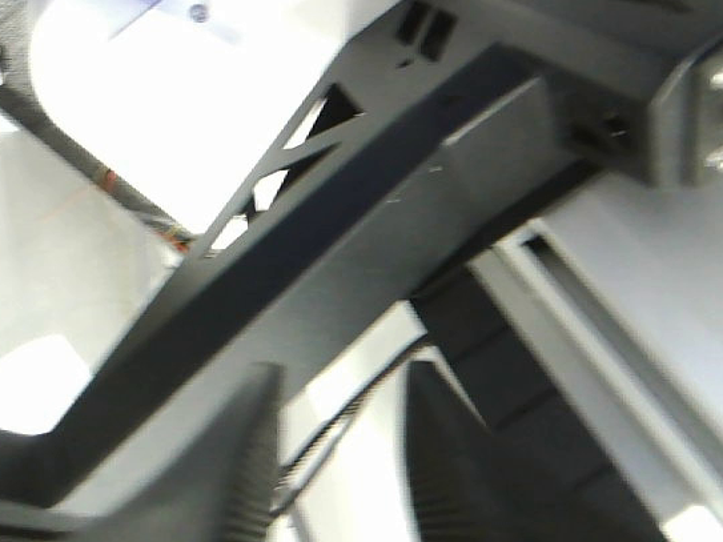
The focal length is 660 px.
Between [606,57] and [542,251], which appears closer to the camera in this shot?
[606,57]

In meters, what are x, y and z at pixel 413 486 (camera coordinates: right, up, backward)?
(0.009, -0.036, -0.112)

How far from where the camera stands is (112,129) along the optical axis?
0.346 meters

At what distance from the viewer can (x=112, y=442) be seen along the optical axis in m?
0.226

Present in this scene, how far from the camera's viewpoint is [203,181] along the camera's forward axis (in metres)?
0.389

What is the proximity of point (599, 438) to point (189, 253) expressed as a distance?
17.1 centimetres

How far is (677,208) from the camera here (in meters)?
0.253

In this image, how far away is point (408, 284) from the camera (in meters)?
0.262

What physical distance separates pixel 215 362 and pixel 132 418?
3.4 cm

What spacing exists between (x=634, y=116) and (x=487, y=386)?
126 millimetres

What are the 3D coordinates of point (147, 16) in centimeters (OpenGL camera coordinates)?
(-10.2, 12.1, -30.6)

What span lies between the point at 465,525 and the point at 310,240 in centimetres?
15.9

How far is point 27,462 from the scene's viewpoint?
0.772 ft

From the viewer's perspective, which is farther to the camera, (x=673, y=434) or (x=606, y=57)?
(x=673, y=434)

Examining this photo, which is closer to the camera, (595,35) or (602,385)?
(595,35)

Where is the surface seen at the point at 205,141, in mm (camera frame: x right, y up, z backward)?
(-89, 74, -372)

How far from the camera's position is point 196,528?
7.0cm

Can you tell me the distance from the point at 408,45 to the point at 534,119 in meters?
0.068

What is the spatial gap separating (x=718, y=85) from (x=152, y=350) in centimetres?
18.7

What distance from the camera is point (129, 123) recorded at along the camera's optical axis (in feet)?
1.135

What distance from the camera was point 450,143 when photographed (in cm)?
21.4
